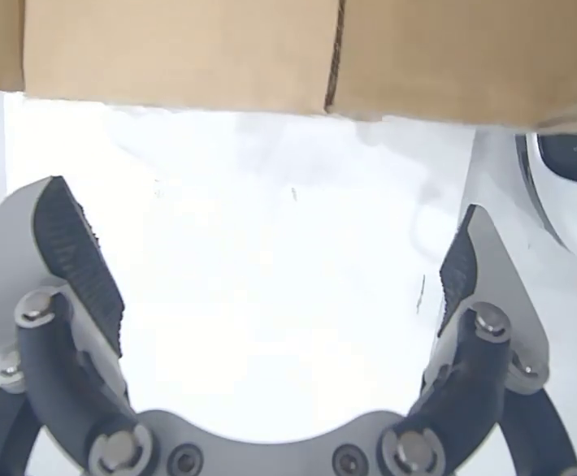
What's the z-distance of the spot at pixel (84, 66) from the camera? Looks like 23.0 centimeters.
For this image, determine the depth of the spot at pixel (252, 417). The depth is 46.7 centimeters.
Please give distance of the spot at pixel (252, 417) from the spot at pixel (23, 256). About 42.9 centimeters.
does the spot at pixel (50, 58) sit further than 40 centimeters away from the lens No.
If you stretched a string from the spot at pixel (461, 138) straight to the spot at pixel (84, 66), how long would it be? It comes to 28.8 centimeters.
